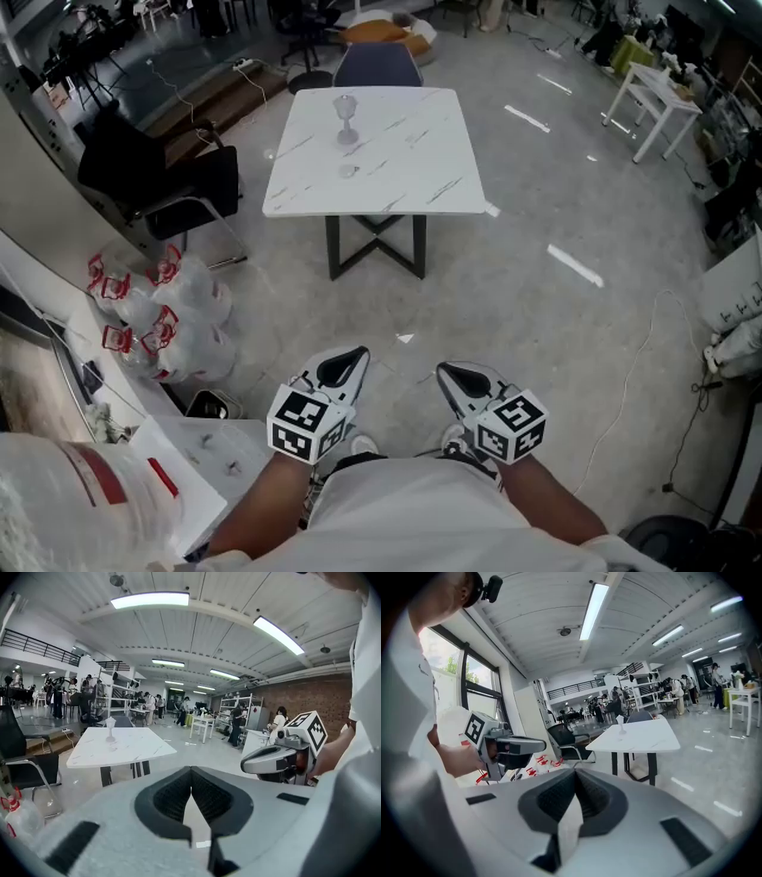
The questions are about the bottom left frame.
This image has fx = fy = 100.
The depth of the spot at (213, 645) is 2.22 metres.
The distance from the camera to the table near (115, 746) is 0.59 metres.
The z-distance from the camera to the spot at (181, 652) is 2.74 metres.
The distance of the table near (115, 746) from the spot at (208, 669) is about 4.49 metres.
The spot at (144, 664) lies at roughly 4.12 metres from the camera.
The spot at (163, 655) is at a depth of 2.76 metres.
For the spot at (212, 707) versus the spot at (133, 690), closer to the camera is the spot at (133, 690).
